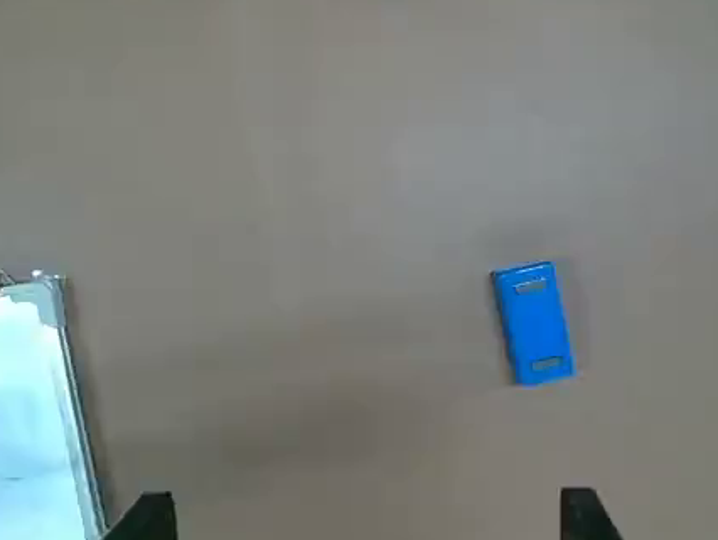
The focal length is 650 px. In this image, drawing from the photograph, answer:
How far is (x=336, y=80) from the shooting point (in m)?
0.62

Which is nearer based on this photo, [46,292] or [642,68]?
[642,68]

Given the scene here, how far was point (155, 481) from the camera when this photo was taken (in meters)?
0.65

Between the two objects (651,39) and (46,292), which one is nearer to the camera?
(651,39)

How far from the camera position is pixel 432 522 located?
63.6 centimetres

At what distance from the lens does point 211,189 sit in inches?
24.83

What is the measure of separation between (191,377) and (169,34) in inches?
12.80

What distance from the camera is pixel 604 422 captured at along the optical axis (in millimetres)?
618

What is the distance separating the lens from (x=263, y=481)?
2.117 feet

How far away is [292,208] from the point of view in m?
0.63

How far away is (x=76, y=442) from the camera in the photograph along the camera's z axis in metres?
0.64

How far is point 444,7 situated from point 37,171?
1.360 feet

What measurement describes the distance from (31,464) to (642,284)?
0.61m

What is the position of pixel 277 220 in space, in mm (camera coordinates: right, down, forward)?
(-76, -47, 628)

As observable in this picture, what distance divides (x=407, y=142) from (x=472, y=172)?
0.07 metres

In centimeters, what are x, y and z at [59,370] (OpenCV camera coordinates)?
(-28.3, 9.5, 64.2)

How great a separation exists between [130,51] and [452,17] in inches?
11.98

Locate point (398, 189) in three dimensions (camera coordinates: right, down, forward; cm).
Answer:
(3.8, -7.6, 61.8)

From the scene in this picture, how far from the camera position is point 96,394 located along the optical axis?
651 mm

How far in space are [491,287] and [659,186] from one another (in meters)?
0.19
